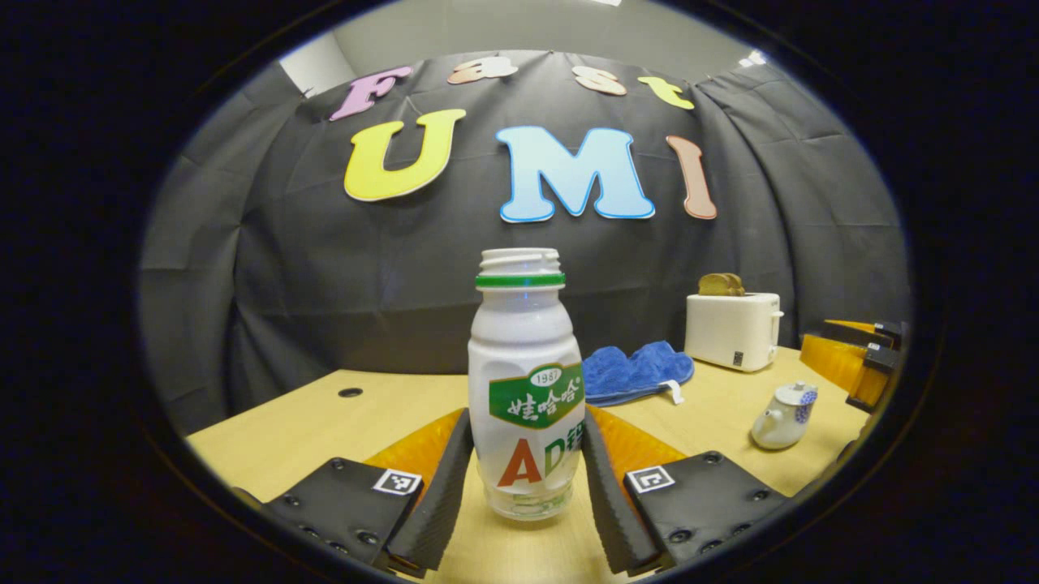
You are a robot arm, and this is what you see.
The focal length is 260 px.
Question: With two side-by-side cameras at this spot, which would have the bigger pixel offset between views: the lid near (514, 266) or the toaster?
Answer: the lid

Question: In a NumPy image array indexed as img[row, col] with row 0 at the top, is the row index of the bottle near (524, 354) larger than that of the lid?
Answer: yes

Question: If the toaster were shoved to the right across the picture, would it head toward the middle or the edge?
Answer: the edge

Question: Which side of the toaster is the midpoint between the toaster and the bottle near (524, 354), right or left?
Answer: left

